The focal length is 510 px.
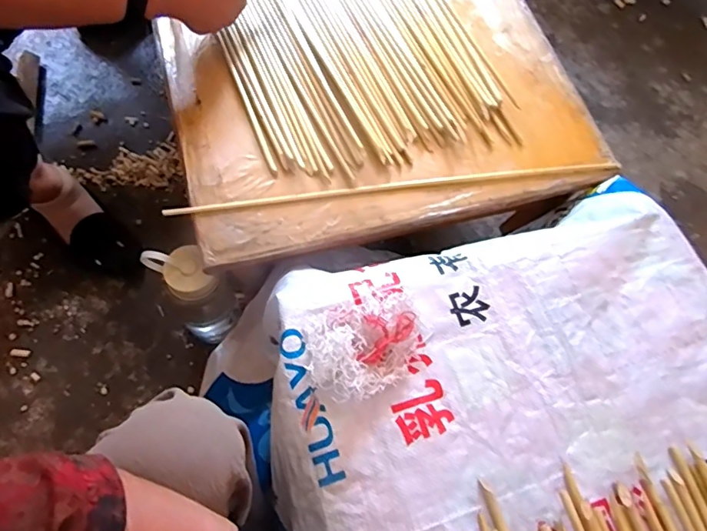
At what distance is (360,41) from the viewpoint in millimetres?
716

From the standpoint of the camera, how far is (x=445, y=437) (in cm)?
46.5

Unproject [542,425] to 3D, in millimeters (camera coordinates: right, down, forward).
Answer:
(175, 147, 473)

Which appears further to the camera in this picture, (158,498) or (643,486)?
(643,486)

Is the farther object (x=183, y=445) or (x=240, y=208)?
(x=240, y=208)

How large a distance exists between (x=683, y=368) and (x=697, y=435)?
0.205ft

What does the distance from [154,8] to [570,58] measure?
81.6 centimetres

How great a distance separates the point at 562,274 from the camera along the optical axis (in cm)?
52.7

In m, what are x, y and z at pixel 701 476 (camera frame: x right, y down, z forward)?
(0.308, 0.187, 0.454)

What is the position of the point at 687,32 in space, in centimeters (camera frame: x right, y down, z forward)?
(70.5, -49.0, 108.3)

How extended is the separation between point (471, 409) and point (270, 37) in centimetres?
54.5

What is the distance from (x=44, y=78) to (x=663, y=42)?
122.3 cm

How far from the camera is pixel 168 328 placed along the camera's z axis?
0.78 meters

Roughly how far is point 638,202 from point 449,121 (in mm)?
243

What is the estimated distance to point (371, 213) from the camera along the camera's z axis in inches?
23.91

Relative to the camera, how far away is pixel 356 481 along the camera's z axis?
0.44 m

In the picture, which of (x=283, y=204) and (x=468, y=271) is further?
(x=283, y=204)

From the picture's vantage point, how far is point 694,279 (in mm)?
542

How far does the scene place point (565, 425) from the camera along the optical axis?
47.2 cm

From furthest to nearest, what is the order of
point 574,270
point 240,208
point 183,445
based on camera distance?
point 240,208 > point 574,270 > point 183,445

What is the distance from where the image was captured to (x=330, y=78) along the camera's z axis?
2.268 feet

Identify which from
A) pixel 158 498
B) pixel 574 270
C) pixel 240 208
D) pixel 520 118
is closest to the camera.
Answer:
pixel 158 498

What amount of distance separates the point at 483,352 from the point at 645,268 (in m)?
0.21
